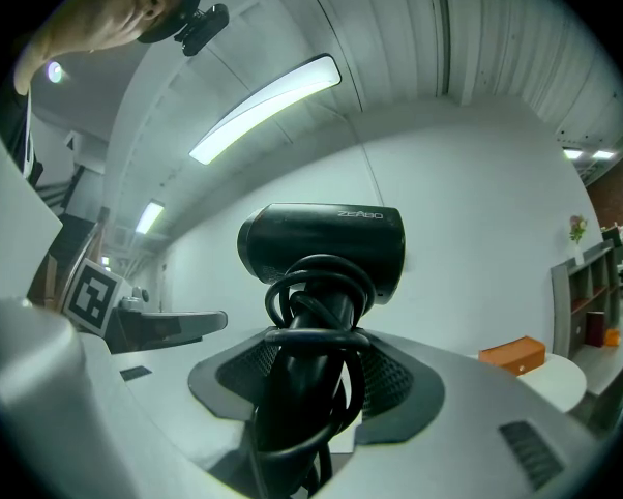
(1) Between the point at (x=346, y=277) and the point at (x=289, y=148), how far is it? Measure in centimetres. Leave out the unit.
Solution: 162.5
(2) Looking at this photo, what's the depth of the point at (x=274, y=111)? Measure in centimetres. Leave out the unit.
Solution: 76.5
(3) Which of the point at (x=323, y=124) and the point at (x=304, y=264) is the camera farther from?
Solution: point at (x=323, y=124)
